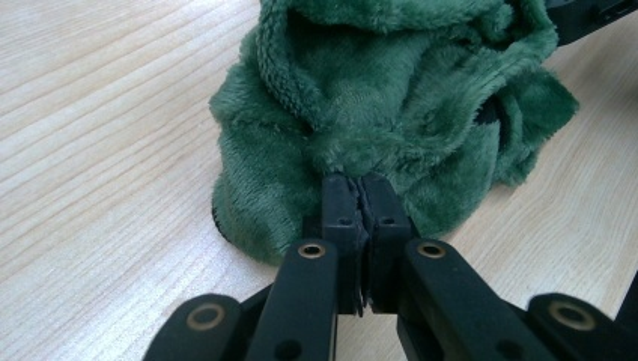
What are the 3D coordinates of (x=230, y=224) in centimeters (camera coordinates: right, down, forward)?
(-3.0, 1.5, 11.0)

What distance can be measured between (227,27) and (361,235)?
15.1cm

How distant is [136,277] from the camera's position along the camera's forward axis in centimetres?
12.4

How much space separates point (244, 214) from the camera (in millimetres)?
103

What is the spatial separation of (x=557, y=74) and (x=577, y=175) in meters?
0.070

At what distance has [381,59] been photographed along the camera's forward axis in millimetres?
122

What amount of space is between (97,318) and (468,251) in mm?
154

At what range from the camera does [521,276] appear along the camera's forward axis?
0.488 feet

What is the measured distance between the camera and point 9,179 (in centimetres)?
13.1

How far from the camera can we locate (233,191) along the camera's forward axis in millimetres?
99

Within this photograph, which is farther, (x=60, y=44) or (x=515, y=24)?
(x=60, y=44)

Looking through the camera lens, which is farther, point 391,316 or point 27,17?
point 27,17

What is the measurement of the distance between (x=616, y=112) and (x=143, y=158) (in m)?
0.266

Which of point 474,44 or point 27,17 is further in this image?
point 27,17

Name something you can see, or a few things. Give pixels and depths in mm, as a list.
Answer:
- green fleece (361, 106): 104 mm

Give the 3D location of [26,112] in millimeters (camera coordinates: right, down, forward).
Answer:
(-129, -30, 143)

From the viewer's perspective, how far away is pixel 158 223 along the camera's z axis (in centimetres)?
13.3

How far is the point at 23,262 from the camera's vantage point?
0.397ft
